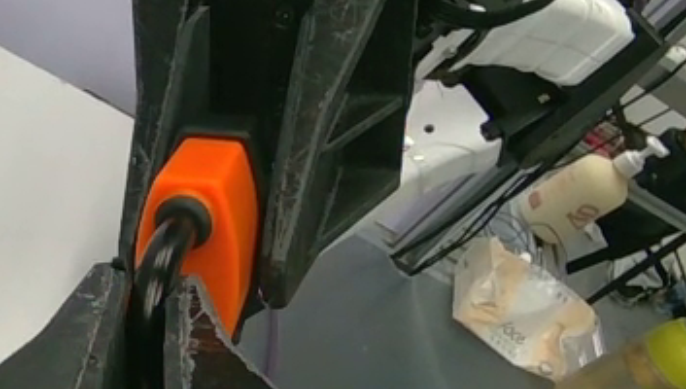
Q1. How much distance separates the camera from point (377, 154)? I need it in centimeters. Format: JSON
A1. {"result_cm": 22.9}

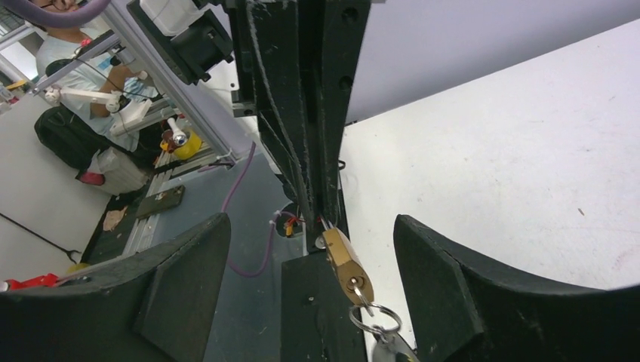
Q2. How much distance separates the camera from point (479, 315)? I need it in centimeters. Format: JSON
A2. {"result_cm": 7.2}

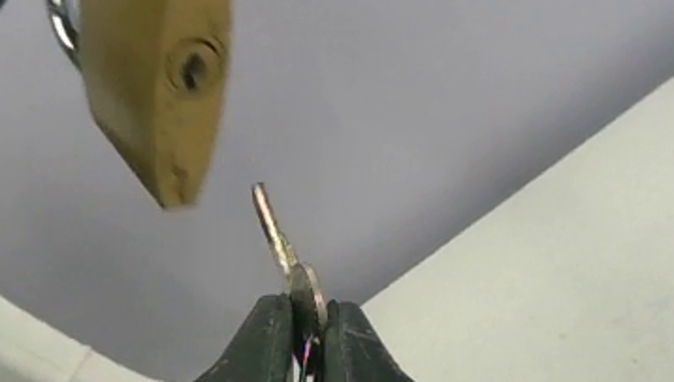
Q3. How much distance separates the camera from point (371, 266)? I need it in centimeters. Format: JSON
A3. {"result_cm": 90.2}

